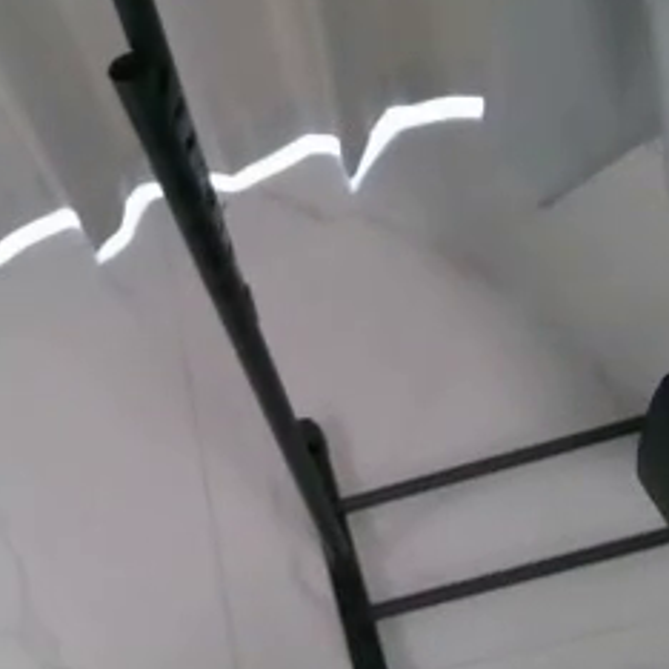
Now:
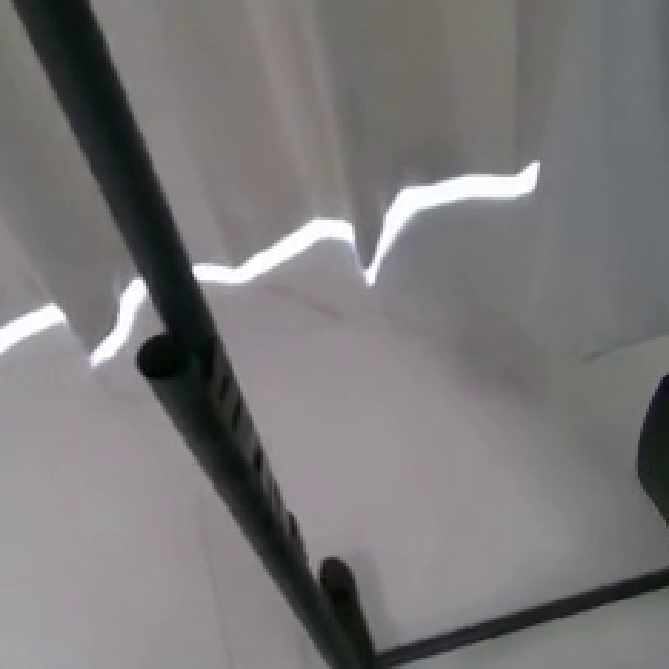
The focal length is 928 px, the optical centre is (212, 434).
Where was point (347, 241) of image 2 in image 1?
[334, 155]
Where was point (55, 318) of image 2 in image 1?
[68, 222]
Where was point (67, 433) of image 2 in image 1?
[72, 319]
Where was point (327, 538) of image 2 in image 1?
[303, 406]
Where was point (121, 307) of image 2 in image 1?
[127, 210]
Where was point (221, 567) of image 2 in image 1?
[207, 431]
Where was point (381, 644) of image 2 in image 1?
[346, 491]
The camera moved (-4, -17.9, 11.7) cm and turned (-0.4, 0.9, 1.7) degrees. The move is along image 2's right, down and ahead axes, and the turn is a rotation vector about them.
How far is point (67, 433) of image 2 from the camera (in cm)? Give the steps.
Same point in image 1: (72, 319)
Lens distortion: small
With the camera's turn undone = (72, 319) rotated by (0.4, -0.9, -1.7) degrees = (53, 317)
Parallax in y = 317 - 433 = -116 px
Pixels from centre = 317 - 434 = -117 px
Depth = (focal length * move down - pixels from centre * move ahead) / parallax = (928 * (-17.9) - (-117) * 11.7) / (-116) = (-16611.2 - (-1368.9)) / (-116) = -15242.3 / (-116) = 131.4 cm
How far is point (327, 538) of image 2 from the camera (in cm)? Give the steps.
Same point in image 1: (303, 406)
Lens distortion: small
With the camera's turn undone = (303, 406) rotated by (0.4, -0.9, -1.7) degrees = (287, 397)
Parallax in y = 397 - 538 = -141 px
Pixels from centre = 397 - 434 = -37 px
Depth = (focal length * move down - pixels from centre * move ahead) / parallax = (928 * (-17.9) - (-37) * 11.7) / (-141) = (-16611.2 - (-432.9)) / (-141) = -16178.3 / (-141) = 114.7 cm
